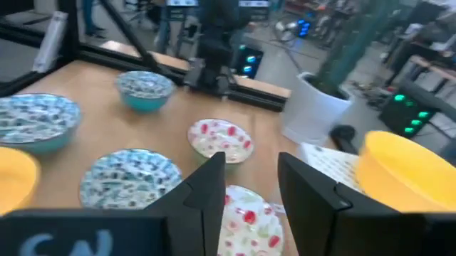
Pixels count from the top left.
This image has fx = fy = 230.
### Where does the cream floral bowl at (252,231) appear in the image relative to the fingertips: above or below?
below

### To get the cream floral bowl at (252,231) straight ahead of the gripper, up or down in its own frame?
down

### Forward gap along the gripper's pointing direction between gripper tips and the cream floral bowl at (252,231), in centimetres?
17.3 centimetres

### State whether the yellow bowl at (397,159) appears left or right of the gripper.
right

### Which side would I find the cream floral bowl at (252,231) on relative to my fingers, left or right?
right

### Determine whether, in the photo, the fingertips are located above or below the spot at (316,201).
above

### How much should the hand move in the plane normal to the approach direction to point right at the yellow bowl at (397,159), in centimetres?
right by 21.8 centimetres, then down by 9.0 centimetres

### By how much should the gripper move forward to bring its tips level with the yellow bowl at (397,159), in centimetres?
18.1 centimetres

